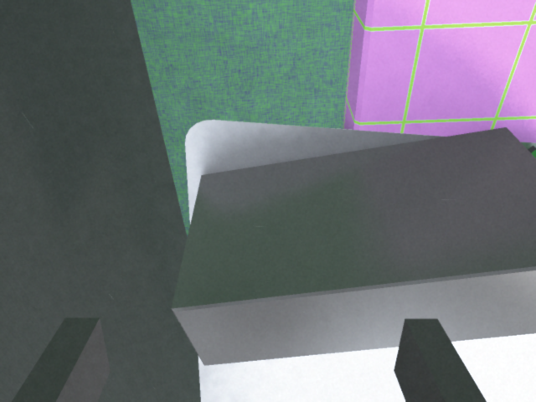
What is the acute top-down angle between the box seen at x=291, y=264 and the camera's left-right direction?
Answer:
Roughly 11°.
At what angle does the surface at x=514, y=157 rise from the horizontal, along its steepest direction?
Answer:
Roughly 90°.
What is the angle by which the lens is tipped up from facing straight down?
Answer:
Roughly 40°.
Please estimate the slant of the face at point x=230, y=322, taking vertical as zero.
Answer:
Roughly 90°.
